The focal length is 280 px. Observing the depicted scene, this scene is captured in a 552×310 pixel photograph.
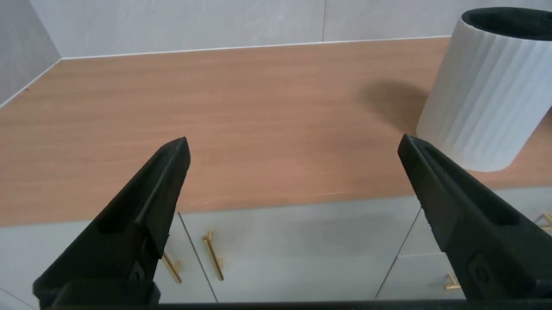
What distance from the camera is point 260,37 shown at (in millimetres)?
805

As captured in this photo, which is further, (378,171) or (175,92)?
(175,92)

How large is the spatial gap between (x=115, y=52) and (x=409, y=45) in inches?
33.74

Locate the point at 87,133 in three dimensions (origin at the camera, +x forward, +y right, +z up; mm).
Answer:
(524, -355, 49)

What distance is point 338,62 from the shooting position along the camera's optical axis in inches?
28.52

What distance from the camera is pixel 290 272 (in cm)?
56.9

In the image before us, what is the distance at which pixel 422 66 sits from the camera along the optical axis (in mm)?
700

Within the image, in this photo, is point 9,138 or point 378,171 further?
point 9,138

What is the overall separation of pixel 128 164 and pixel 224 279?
29.1 centimetres

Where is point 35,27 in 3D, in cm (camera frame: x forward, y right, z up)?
(71.8, -62.4, 34.5)

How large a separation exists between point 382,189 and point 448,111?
0.14 metres

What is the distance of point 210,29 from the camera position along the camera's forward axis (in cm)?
77.9

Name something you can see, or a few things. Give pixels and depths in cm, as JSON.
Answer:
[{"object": "holder", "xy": [492, 86], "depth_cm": 33.1}]

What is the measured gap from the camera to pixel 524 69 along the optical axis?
306 millimetres

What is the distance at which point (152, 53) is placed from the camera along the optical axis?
809 mm

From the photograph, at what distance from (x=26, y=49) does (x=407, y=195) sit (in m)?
0.93

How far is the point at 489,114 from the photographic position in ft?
1.15

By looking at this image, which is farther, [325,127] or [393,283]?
[393,283]
